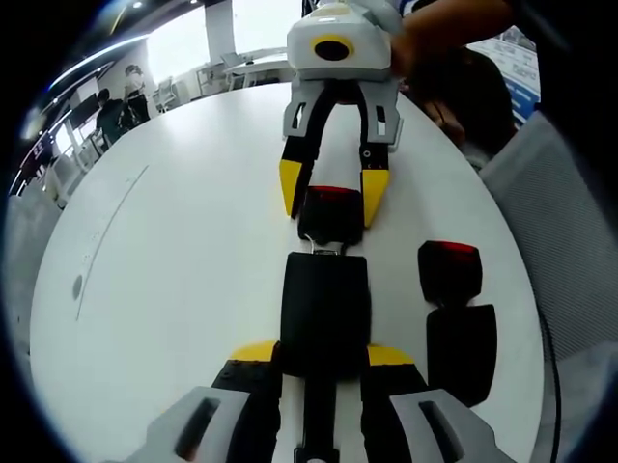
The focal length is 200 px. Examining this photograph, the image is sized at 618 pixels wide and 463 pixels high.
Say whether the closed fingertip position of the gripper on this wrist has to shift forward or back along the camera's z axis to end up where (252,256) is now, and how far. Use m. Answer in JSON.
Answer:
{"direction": "forward", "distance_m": 0.042}

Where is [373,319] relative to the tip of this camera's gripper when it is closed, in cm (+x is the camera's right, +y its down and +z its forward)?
(3.5, -0.8, 1.6)

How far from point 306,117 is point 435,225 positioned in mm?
155

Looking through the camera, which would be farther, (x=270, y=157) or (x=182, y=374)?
(x=270, y=157)

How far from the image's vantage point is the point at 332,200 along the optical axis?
6.00 inches

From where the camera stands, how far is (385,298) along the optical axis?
0.140 meters

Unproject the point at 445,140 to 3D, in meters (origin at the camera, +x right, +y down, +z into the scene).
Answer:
(0.235, -0.195, 0.286)

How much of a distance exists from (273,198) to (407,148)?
0.207 meters

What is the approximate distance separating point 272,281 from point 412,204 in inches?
5.99

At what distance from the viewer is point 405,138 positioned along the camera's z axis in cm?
26.9

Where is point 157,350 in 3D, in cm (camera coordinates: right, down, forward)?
(-12.8, 8.4, 11.0)

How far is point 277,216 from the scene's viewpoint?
0.179m

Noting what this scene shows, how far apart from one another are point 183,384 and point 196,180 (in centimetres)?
22.0

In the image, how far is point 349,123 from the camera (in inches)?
11.25

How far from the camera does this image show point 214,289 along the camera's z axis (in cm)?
14.1

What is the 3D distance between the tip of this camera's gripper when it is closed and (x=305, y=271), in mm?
45

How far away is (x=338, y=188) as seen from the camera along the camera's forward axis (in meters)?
0.156

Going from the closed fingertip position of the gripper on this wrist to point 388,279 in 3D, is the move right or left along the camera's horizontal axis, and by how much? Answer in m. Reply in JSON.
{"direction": "right", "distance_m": 0.050}

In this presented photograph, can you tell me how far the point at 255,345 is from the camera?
9.6 cm

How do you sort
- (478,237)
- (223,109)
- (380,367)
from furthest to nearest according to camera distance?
(223,109) → (478,237) → (380,367)

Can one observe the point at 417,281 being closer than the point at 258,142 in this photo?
Yes

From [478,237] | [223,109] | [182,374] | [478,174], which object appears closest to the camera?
[182,374]

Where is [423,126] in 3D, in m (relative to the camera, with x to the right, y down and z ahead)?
(0.203, -0.230, 0.308)

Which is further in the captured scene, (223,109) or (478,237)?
(223,109)

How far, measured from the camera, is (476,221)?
0.598 ft

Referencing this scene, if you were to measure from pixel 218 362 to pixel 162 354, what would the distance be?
5.4 cm

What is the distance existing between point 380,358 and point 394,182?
0.180 meters
